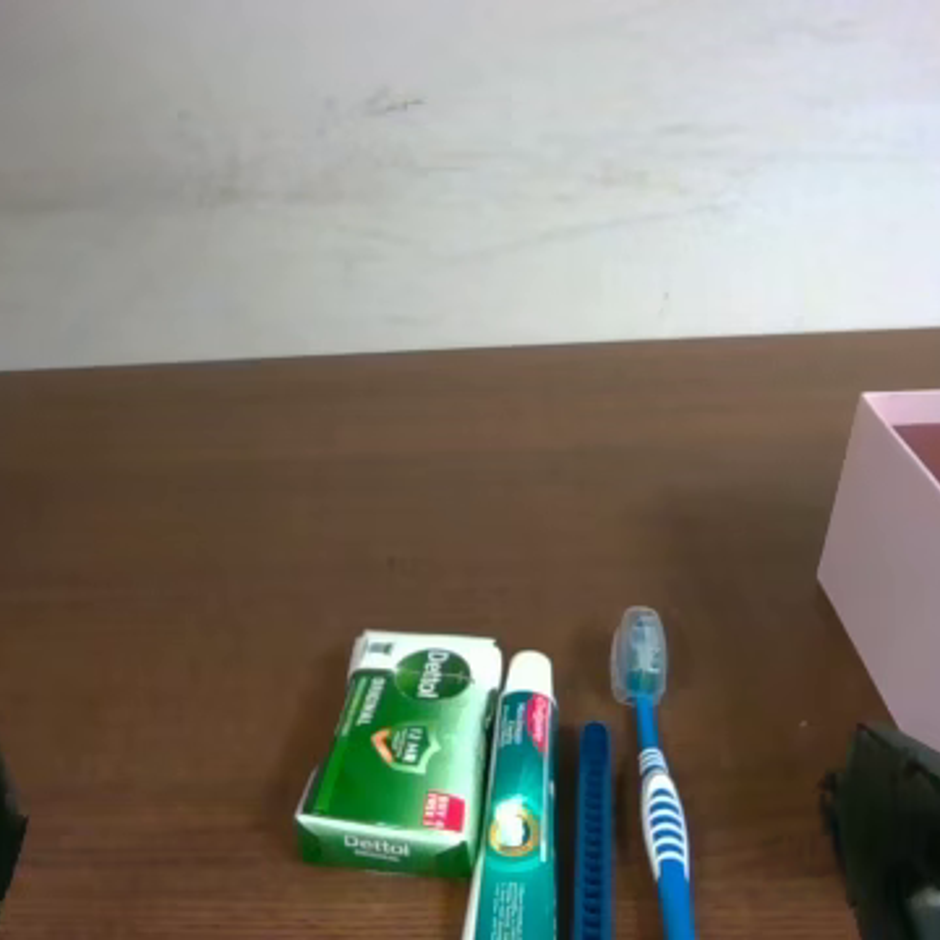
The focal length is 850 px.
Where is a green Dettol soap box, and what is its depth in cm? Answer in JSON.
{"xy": [390, 800], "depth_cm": 26.4}
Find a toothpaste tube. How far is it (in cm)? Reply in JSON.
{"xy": [513, 896], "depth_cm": 24.8}
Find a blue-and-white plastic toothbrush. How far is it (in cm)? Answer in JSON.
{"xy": [641, 641], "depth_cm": 32.5}
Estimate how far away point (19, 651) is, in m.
0.376
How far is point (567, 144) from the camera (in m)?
0.556
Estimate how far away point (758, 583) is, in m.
0.387
